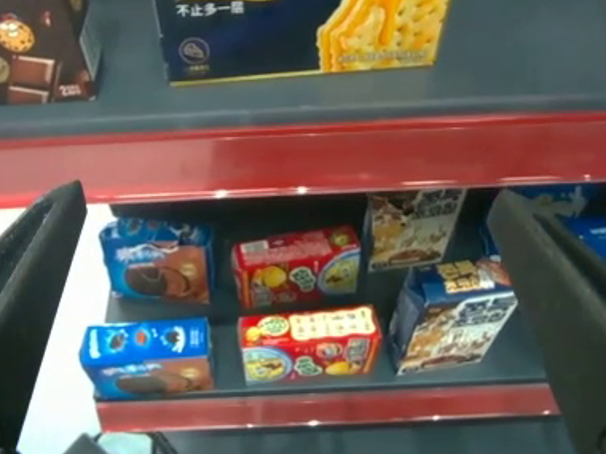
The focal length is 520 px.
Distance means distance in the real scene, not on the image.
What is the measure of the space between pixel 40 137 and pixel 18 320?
0.214 meters

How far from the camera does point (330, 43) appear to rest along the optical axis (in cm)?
28.2

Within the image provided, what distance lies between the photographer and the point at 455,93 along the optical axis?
290mm

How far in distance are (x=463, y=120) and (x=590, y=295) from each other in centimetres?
20.1

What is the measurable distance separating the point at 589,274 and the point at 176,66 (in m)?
0.231

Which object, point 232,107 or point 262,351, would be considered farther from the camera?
point 262,351

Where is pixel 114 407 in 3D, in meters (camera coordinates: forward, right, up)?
(0.547, -0.207, -0.197)

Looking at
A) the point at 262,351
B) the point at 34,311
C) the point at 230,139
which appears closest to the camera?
the point at 34,311

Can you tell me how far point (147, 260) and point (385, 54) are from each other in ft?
1.317

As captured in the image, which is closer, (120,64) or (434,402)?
(120,64)

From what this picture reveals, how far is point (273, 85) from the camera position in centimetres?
28.9

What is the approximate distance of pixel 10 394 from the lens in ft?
0.276

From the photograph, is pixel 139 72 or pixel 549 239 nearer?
pixel 549 239

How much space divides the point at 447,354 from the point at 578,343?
1.615 feet

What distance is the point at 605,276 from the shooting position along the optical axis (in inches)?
4.07

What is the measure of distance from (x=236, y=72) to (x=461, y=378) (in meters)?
0.437

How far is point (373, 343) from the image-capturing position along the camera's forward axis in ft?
1.795

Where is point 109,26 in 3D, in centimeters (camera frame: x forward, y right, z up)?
(33.0, -12.7, 13.2)

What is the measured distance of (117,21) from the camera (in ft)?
1.091

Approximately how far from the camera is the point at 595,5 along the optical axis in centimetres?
35.9

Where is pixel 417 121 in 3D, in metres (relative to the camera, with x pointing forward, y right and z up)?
(0.283, 0.059, 0.055)

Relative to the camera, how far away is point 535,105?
0.962 ft

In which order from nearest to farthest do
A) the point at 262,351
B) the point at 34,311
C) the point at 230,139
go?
the point at 34,311, the point at 230,139, the point at 262,351
